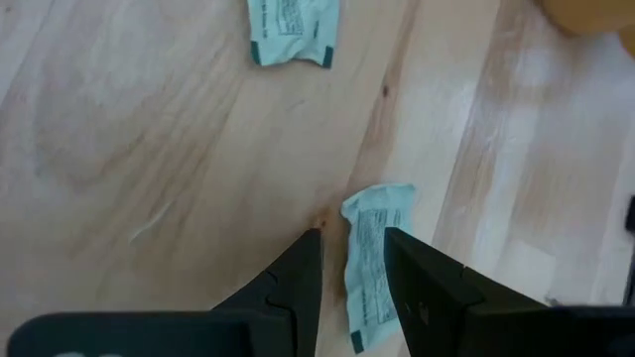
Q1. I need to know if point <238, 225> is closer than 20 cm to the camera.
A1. yes

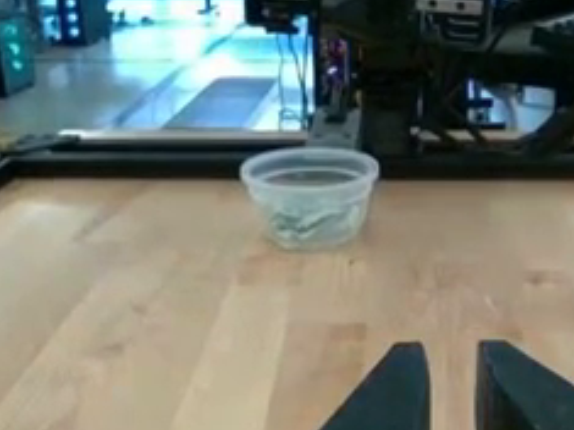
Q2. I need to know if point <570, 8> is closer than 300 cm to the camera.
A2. yes

